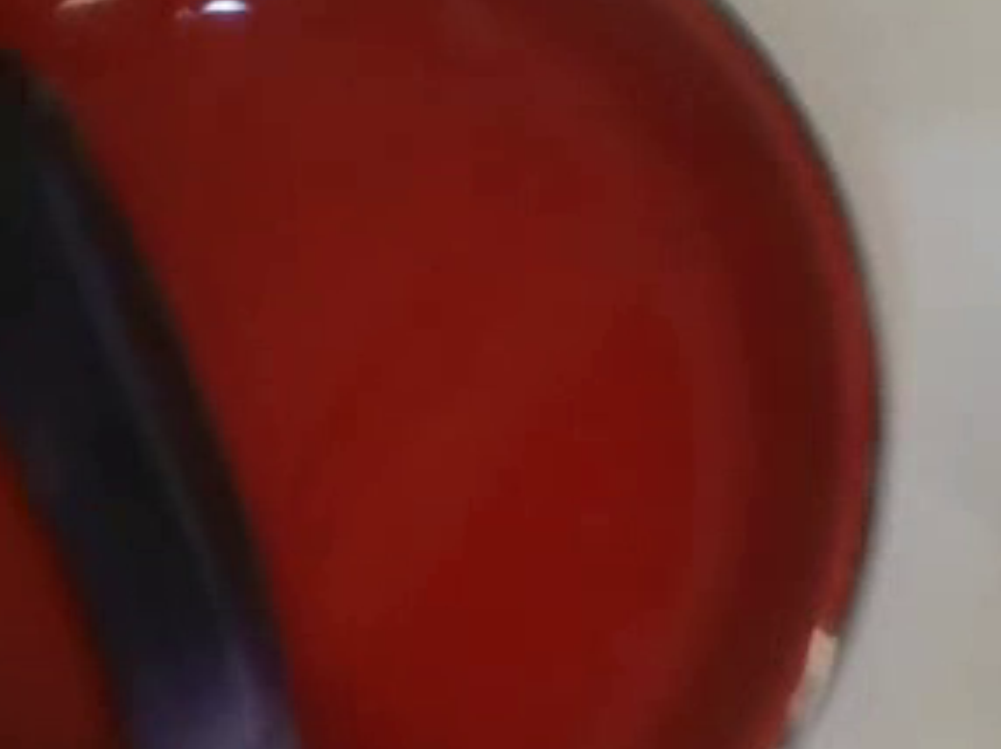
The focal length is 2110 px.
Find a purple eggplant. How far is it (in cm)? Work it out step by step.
Pixel: (110, 488)
Edges: (56, 558), (233, 482)
Span in the image = sqrt((233 - 56)^2 + (558 - 482)^2) = 193 px
Physical span: about 3.7 cm
Distance = focal length * physical span / span in the image = 2110 * 3.7 / 193 = 40.5 cm
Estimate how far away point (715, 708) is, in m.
0.41
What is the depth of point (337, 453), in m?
0.44
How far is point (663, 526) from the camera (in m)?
0.43
